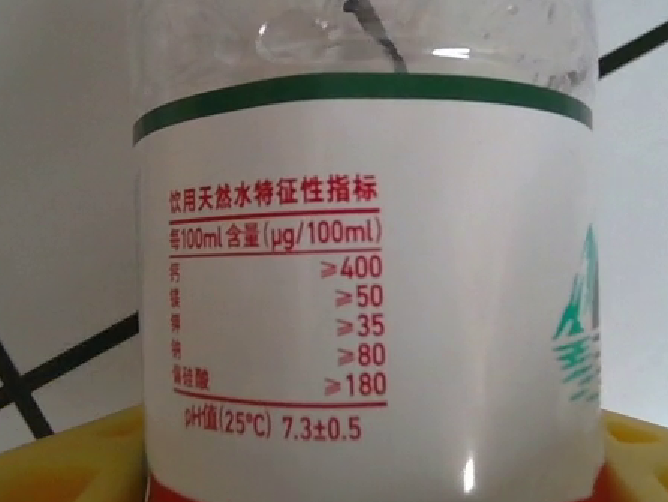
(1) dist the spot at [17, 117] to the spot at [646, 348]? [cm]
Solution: 13.9 centimetres
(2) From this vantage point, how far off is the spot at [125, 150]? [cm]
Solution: 12.2 centimetres
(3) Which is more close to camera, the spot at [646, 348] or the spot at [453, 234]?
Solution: The spot at [453, 234]
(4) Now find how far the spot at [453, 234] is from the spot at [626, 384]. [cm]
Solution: 9.3 centimetres
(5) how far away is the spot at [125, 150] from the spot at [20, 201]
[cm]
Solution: 2.4 centimetres
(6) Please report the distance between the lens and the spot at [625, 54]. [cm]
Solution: 11.9 centimetres
